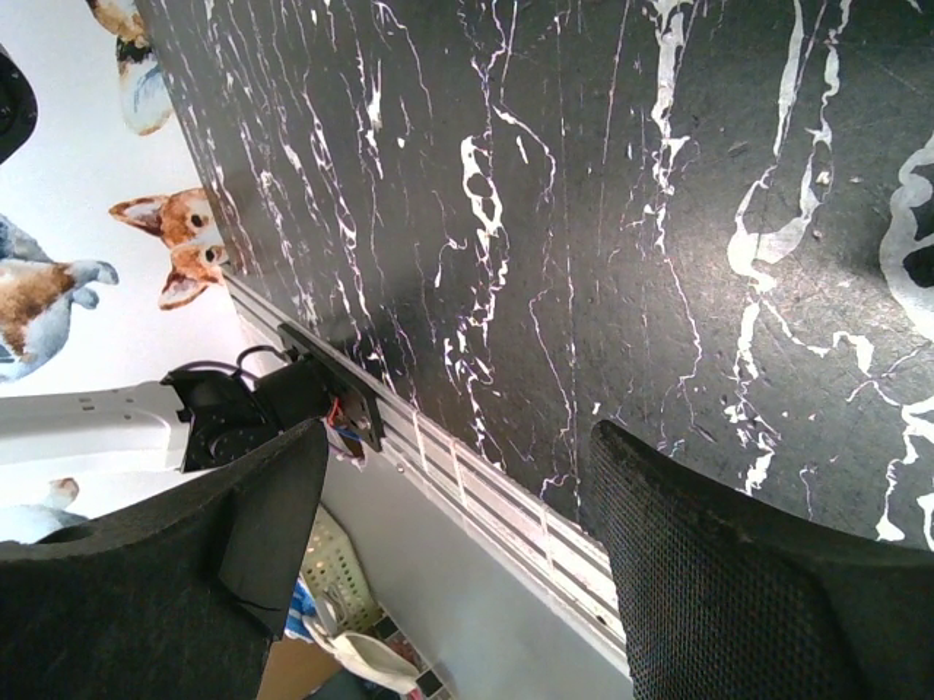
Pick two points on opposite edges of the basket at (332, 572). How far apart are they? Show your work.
True size ≈ 7.5 cm
Opposite edges: (308, 585), (357, 563)
Apparent size = √((357 - 308)² + (585 - 563)²) = 54 px
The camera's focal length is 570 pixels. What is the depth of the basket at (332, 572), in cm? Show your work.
Depth = focal length · true size / apparent size = 570 · 7.5 / 54 = 79.2 cm
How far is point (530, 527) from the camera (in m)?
0.36
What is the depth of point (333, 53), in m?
0.31
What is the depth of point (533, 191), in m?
0.23
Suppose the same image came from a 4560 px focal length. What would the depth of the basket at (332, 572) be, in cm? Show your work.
Depth = focal length · true size / apparent size = 4560 · 7.5 / 54 = 633.3 cm
